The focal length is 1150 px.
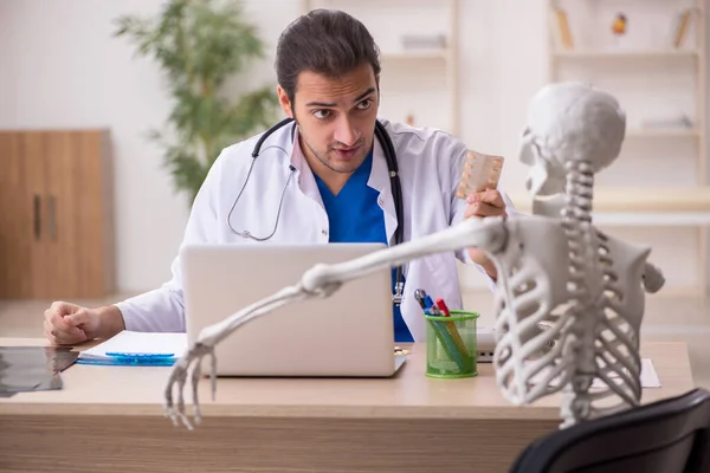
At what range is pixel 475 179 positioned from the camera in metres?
1.97

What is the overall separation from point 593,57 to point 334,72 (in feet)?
15.7

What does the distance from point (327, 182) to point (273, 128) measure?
0.58ft

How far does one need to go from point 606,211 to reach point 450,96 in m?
2.08

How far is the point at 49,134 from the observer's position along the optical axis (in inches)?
271

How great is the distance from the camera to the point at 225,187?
263 centimetres

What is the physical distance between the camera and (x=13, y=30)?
23.7 feet

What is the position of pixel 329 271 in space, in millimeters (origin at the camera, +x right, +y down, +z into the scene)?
(-31, 43, 1401)

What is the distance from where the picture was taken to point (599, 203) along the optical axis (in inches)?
202

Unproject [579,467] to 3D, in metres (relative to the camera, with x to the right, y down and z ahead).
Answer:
(0.24, 0.24, 1.21)

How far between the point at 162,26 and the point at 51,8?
0.96m

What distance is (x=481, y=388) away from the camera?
1.84 metres

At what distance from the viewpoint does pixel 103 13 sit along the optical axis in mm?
7125

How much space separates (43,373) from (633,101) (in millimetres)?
5486

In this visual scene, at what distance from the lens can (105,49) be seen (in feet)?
23.5

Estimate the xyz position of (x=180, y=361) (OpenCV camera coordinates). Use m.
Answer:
(-0.23, 0.16, 1.50)

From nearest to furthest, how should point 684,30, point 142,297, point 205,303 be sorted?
point 205,303, point 142,297, point 684,30

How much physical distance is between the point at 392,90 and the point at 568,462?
235 inches

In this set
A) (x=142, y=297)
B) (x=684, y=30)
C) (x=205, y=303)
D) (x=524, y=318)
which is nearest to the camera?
(x=524, y=318)

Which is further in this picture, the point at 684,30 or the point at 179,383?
the point at 684,30

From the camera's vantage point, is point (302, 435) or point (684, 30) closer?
point (302, 435)

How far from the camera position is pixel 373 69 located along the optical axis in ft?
8.07

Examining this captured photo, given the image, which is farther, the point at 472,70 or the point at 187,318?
the point at 472,70
